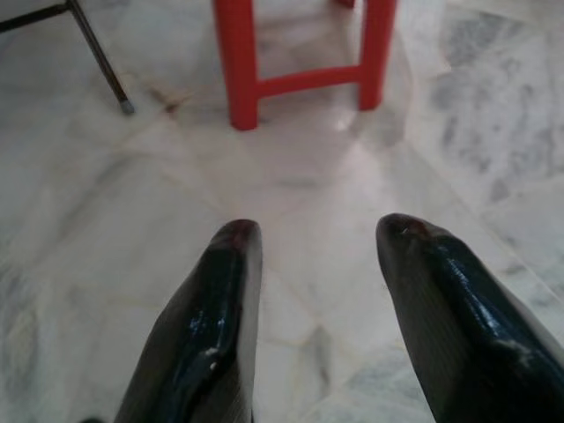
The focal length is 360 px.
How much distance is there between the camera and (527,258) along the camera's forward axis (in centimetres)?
73.2

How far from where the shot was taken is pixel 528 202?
0.78 metres

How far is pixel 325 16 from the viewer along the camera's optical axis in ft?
3.00

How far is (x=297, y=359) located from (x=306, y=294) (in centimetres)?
12.2

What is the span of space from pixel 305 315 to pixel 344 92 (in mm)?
534

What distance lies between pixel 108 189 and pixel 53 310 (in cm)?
28.5

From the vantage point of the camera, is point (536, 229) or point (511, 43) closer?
point (536, 229)

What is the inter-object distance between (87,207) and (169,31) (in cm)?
50.1

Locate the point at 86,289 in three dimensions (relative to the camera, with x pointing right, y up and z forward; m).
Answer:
(-0.421, -0.179, 0.778)

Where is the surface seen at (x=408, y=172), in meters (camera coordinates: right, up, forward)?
(0.291, 0.079, 0.811)

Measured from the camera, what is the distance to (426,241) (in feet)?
0.24

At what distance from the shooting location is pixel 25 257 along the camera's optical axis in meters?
0.80

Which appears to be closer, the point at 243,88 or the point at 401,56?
the point at 243,88

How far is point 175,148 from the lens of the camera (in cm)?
85.2

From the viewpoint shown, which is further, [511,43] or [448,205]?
[511,43]

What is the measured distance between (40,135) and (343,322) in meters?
0.82

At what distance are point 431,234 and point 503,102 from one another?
96.1 centimetres

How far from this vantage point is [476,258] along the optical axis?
0.220 ft

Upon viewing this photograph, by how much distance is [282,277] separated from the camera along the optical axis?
29.02 inches

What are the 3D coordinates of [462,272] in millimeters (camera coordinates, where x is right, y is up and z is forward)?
(32, -12, 63)

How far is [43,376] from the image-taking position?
697 millimetres
